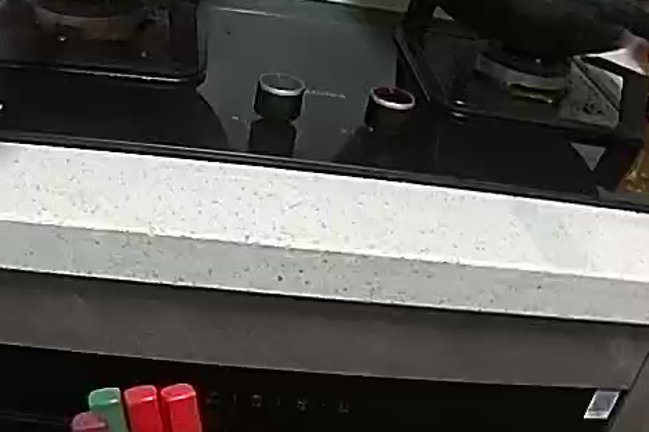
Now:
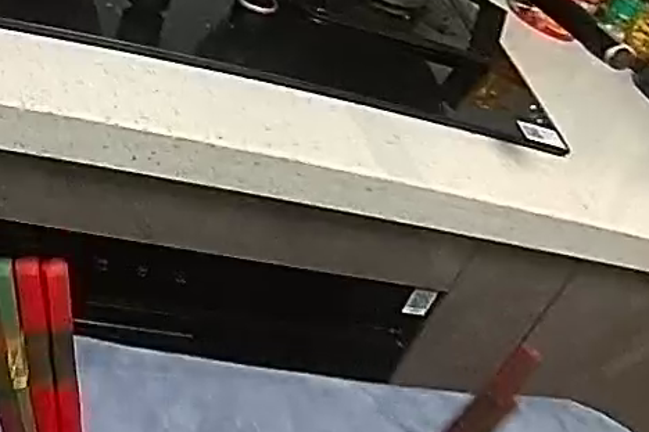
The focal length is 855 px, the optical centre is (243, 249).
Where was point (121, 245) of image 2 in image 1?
[276, 377]
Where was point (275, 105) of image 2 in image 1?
[427, 207]
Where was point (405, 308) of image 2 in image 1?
[587, 412]
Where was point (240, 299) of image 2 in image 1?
[409, 423]
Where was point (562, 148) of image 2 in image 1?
out of view
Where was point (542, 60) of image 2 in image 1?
out of view
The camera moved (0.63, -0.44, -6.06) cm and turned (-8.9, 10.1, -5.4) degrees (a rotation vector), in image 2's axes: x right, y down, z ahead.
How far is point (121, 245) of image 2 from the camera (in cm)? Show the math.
Match in image 1: (276, 377)
Lens distortion: small
Corrected for the turn = (276, 377) rotated by (8.9, -10.1, 5.4) degrees = (119, 239)
Shift in y = 239 − 245 = -6 px, too small to triangulate
Depth by eye ≈ 69.9 cm
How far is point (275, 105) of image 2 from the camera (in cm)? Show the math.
Match in image 1: (427, 207)
Lens distortion: small
Corrected for the turn = (427, 207) rotated by (8.9, -10.1, 5.4) degrees = (285, 85)
Shift in y = 85 − 105 = -20 px
Pixels from centre = 85 − 249 = -164 px
Depth = (focal length × move down − pixels from centre × move ahead) ÷ shift = (855 × (-0.44) − (-164) × (-6.06)) ÷ (-20) = (-376.2 − 993.84) ÷ (-20) = -1370.04 ÷ (-20) = 68.5 cm
